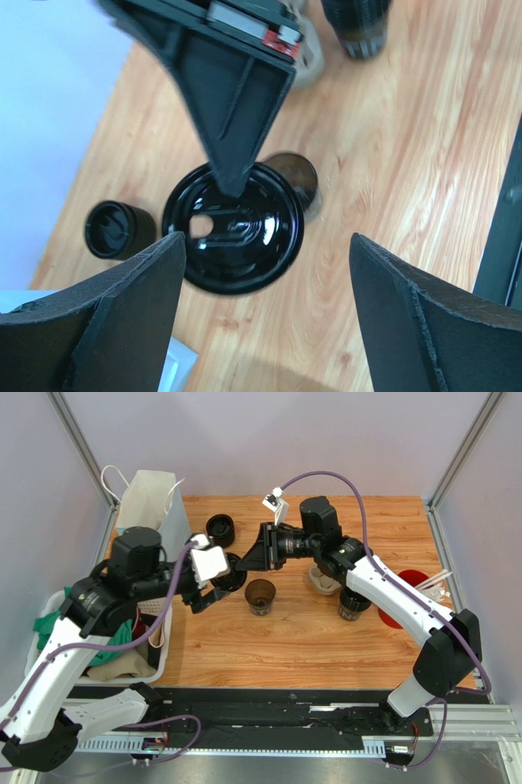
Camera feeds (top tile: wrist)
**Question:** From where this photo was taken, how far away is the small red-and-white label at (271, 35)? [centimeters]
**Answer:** 17.8 centimeters

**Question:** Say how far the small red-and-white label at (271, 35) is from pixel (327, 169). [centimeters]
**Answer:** 35.3 centimeters

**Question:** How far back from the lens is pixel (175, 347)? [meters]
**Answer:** 0.508 meters

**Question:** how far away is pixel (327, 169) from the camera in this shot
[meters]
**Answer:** 0.516 meters

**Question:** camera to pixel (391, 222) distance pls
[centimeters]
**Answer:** 46.6 centimeters

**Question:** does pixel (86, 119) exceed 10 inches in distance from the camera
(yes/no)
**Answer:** yes

